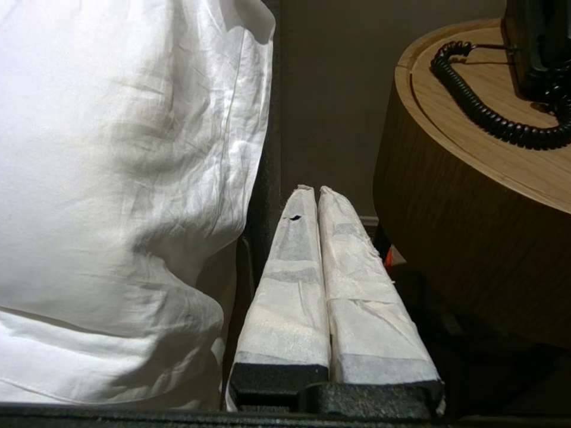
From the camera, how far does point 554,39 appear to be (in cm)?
36.5

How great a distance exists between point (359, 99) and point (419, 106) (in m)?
0.364

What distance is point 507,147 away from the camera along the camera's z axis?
1.097 feet

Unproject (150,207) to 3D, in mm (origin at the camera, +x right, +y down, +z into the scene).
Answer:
(-86, -4, 244)

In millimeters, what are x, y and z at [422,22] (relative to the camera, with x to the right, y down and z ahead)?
(216, -302, 614)

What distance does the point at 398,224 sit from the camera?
1.396 feet

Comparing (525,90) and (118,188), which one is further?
(525,90)

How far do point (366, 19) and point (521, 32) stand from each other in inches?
10.25

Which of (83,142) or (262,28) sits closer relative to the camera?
(83,142)

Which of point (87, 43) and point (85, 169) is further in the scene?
point (87, 43)

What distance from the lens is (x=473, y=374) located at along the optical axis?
0.705 meters

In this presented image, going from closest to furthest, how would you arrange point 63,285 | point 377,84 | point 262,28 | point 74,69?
point 63,285
point 74,69
point 262,28
point 377,84

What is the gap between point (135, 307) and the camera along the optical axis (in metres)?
0.224

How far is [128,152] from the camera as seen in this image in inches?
9.50

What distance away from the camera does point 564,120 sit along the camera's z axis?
348mm

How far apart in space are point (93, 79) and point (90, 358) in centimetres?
17.4

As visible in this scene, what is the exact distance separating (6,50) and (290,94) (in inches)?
20.63

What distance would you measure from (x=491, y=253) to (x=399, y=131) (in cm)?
14.3

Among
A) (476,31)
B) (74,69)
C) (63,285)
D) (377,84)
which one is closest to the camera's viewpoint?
(63,285)

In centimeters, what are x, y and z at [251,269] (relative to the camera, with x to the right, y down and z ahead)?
(-5.4, 8.9, 62.2)

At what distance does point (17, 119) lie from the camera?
225mm

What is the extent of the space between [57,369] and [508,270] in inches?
13.27

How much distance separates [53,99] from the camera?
0.773 ft
